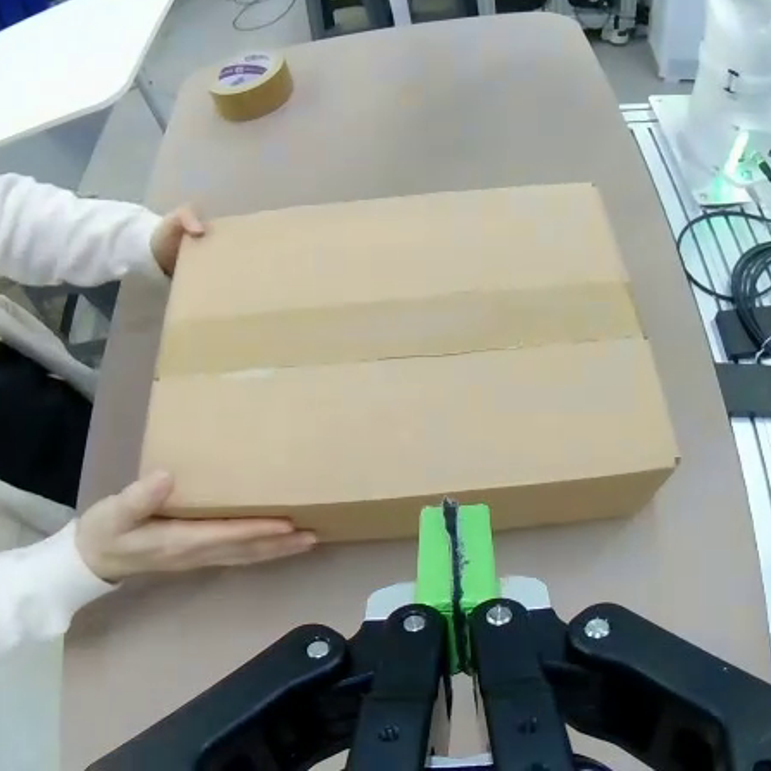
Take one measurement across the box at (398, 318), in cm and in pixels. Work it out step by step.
Actual size ≈ 26.8 cm
Edge pixels: (389, 199), (415, 533)
Size in pixels = √((415 − 389)² + (533 − 199)²) = 335 px
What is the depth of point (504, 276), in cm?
45.3
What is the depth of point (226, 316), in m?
0.478
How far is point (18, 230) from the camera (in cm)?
51.6
